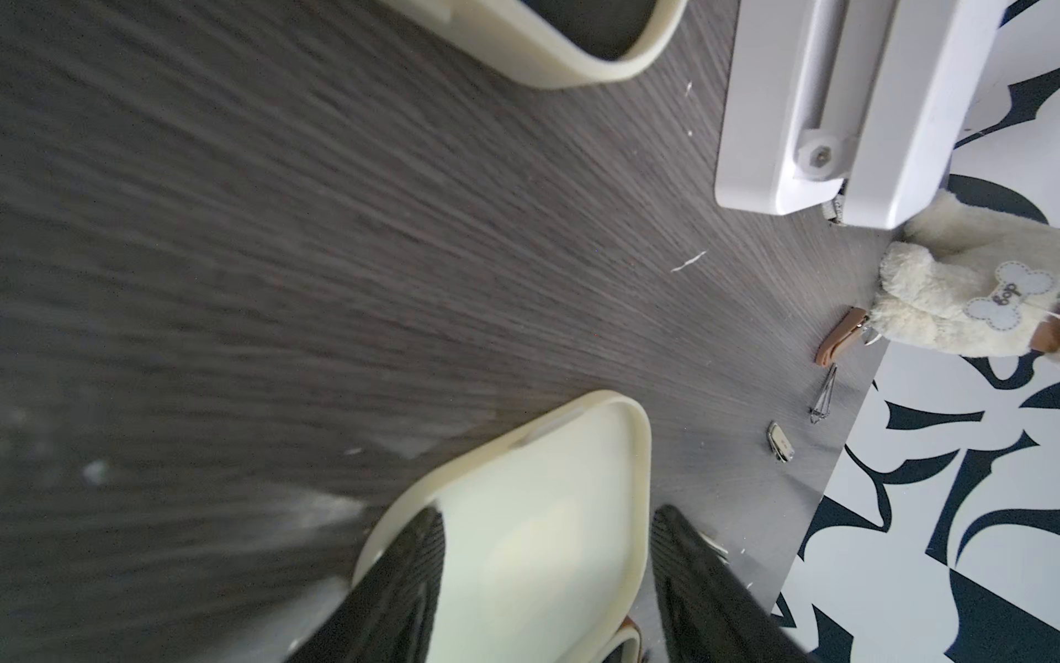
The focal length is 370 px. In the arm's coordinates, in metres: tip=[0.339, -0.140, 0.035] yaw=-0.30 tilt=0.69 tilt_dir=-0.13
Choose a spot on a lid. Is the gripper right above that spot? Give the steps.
Lid: at (539, 500)
Where the gripper would land: (502, 490)
Gap right in the image ~ 0.012 m
Gap up in the image ~ -0.012 m
Image right, in the arm's axes = (cos(yaw), sin(yaw)) = (cos(-0.30), sin(-0.30)) = (0.955, -0.296)
Image up, in the arm's axes = (-sin(yaw), cos(yaw)) = (0.296, 0.955)
Move = gap right * image right + gap up * image up = 0.012 * (0.955, -0.296) + (-0.012) * (0.296, 0.955) = (0.008, -0.015) m
Target = tip + move = (0.339, -0.140) + (0.008, -0.015) = (0.347, -0.155) m
Length of the move = sqrt(0.008**2 + (-0.015)**2) = 0.017 m
Lined up (within 0.02 m)? 0.017 < 0.02, so yes
